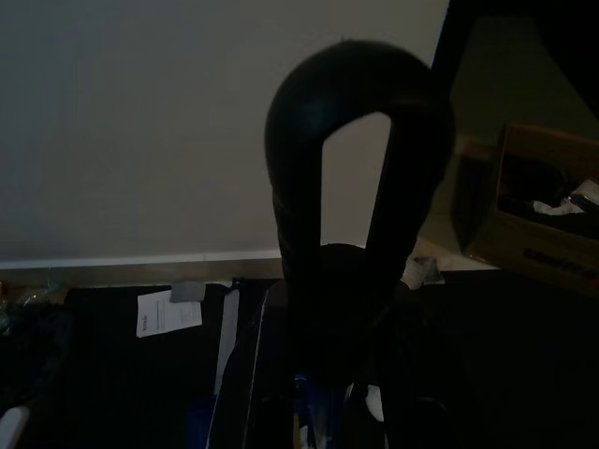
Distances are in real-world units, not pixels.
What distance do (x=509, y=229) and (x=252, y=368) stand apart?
838mm

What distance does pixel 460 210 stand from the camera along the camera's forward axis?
96.4cm

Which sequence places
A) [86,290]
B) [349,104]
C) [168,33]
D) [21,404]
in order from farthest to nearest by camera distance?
[86,290] → [21,404] → [168,33] → [349,104]

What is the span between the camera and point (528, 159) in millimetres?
920

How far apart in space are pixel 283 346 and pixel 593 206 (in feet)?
3.299

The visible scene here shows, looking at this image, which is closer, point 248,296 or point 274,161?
point 274,161

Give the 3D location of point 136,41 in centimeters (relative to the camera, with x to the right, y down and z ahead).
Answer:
(-18.3, -20.2, 42.8)

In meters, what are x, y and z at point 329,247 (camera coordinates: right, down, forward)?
(0.007, 0.006, 0.084)

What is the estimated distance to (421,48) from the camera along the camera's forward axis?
444 millimetres

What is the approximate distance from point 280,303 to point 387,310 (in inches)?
0.90

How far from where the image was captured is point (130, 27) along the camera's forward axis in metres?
0.416

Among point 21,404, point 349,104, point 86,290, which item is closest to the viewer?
point 349,104

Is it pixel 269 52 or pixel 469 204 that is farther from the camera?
pixel 469 204

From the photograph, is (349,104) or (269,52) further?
(269,52)

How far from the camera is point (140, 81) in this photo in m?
0.470

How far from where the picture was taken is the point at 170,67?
45.6cm

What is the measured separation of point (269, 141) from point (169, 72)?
459mm

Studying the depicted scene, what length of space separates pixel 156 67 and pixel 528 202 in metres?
0.808

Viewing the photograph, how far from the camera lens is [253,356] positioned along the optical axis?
71 mm

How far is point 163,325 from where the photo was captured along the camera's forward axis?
2.625 feet

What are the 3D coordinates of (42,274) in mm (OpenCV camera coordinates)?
(-557, 121, 824)

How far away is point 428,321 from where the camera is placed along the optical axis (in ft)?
0.253

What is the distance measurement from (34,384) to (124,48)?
0.665 metres
